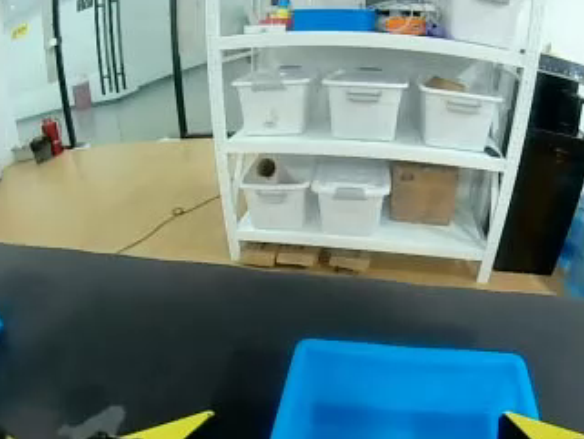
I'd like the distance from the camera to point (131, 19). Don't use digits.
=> Three hundred two centimetres.
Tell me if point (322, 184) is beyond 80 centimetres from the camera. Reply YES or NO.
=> YES.
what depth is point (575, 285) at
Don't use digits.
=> One hundred thirty-four centimetres.
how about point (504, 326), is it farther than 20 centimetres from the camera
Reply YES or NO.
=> YES.
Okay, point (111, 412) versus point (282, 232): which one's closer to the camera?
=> Point (111, 412).
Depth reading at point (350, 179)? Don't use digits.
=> One hundred fifty-five centimetres.
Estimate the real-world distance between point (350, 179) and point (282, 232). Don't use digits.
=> Thirty-seven centimetres.
